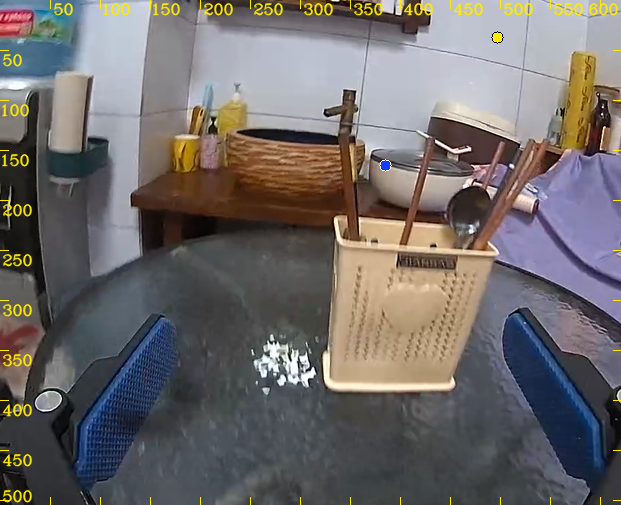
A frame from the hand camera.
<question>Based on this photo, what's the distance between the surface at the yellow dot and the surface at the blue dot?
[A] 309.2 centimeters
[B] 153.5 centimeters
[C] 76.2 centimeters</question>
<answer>C</answer>
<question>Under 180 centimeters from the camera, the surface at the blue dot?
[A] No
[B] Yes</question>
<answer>B</answer>
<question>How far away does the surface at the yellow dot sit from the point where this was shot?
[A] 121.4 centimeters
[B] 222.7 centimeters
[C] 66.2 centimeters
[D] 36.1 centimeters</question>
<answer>A</answer>
